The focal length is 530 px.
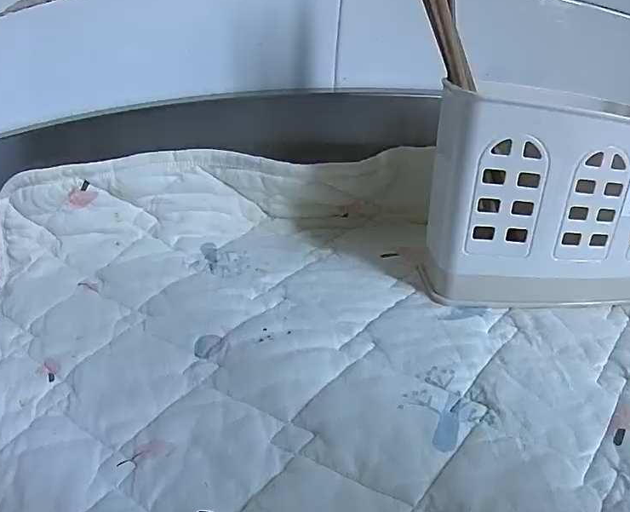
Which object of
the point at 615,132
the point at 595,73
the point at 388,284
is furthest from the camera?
the point at 595,73

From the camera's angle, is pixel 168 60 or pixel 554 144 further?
pixel 168 60

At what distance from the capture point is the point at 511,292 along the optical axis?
0.338m

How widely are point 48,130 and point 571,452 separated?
0.455 metres

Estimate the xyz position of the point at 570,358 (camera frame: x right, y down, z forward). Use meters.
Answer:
(0.155, 0.059, 0.287)

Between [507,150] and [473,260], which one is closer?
[507,150]

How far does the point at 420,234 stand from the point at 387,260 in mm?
53

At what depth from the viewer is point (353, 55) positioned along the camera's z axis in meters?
0.427

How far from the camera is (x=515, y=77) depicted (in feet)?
1.466

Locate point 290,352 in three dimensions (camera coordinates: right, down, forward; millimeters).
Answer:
(-14, 55, 300)

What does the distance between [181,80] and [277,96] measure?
8.5 centimetres

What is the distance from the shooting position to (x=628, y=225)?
31.6 cm

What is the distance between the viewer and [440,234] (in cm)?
33.6

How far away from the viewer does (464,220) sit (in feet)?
1.047

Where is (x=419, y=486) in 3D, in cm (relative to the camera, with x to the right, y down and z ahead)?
(4.4, 10.1, 21.2)

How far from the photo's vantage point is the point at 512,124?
286mm

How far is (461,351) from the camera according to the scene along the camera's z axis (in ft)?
0.969

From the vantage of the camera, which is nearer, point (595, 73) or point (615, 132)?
point (615, 132)

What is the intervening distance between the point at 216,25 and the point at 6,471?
0.348 m

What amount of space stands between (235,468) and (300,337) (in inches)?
4.05

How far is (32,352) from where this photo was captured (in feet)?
1.020

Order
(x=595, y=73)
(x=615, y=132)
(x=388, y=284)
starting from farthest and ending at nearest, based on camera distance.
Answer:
(x=595, y=73), (x=388, y=284), (x=615, y=132)

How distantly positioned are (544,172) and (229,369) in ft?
0.719
